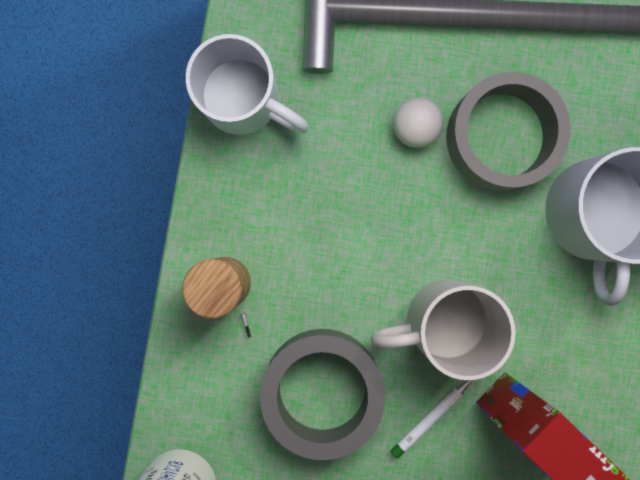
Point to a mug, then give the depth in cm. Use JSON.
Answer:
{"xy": [455, 329], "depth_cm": 71.1}

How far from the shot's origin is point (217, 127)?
2.343ft

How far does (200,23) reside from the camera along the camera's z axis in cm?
143.5

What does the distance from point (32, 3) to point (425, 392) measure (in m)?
1.097

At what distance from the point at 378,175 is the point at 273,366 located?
19.2cm

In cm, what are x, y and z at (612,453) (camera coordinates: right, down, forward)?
(26.1, 19.1, 71.5)

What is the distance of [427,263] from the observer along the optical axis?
2.344 feet

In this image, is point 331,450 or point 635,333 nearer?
point 331,450

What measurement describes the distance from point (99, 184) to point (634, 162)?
3.311ft

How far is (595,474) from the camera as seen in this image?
21.58 inches

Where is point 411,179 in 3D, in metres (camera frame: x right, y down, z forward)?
(0.082, -0.054, 0.714)

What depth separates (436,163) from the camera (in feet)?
2.344

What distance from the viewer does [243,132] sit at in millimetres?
701

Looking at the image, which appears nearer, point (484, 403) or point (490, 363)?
point (490, 363)

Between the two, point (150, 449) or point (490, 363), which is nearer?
point (490, 363)

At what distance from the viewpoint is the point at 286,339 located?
0.715 m

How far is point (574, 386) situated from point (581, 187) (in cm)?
19.7

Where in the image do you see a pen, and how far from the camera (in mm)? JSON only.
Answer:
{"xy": [429, 420], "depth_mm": 705}

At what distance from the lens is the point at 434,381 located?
2.345ft
